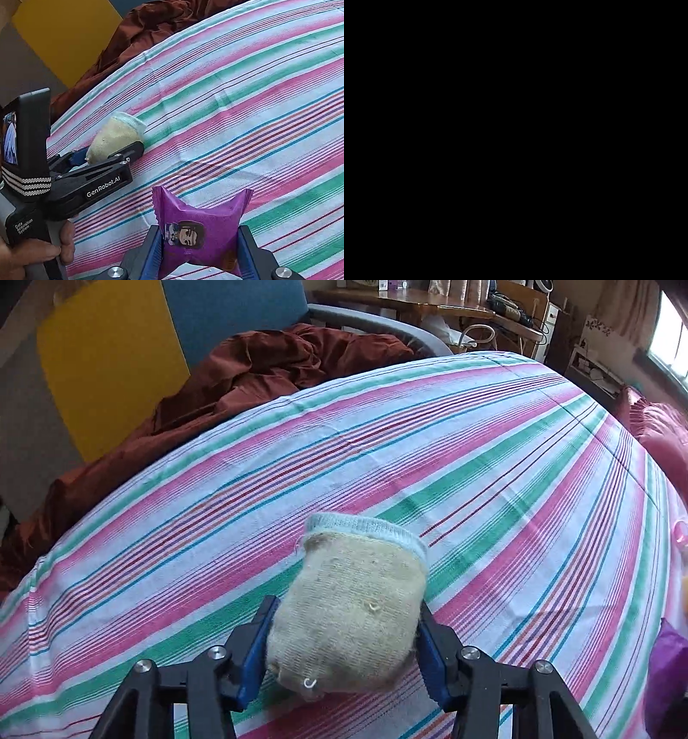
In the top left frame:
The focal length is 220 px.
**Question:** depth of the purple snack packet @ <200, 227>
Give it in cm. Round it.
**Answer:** about 10 cm

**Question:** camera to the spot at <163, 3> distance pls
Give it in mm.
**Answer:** about 485 mm

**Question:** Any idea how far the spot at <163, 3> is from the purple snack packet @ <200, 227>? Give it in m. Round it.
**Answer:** about 0.56 m

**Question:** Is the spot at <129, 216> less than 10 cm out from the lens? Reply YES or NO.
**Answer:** NO

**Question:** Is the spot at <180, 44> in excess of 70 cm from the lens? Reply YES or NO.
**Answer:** NO

